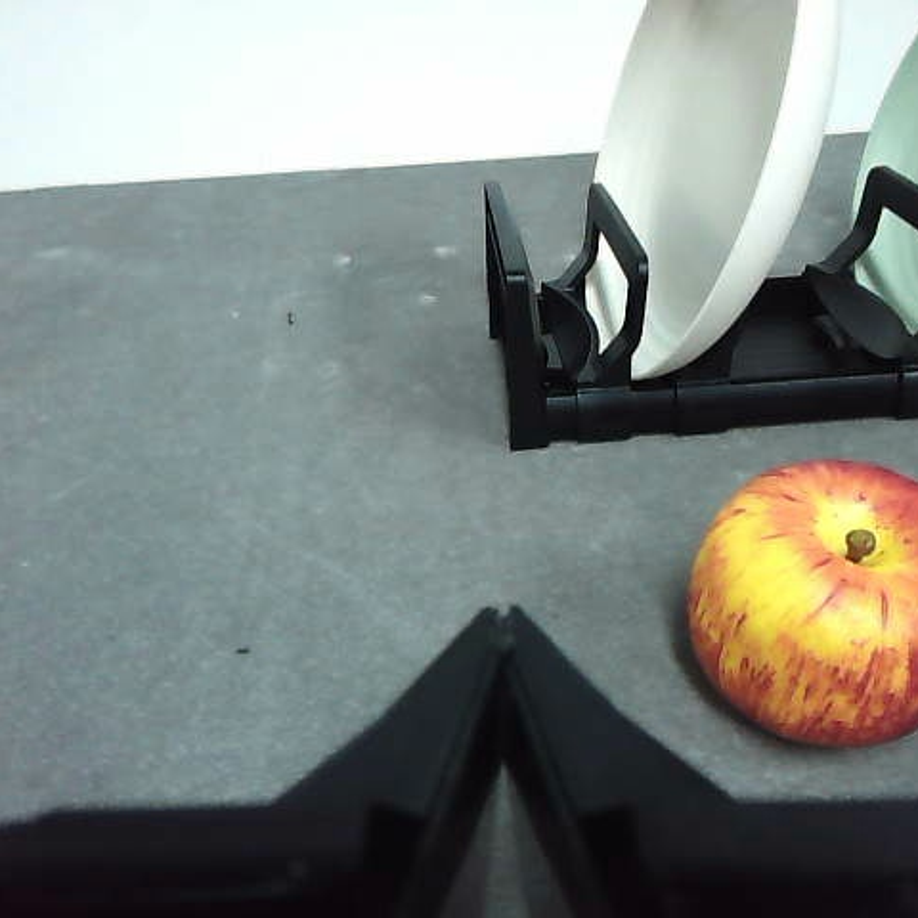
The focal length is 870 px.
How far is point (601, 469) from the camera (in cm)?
35.3
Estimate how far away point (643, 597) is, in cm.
29.3
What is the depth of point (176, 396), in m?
0.410
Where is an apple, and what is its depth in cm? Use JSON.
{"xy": [844, 599], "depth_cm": 20.8}
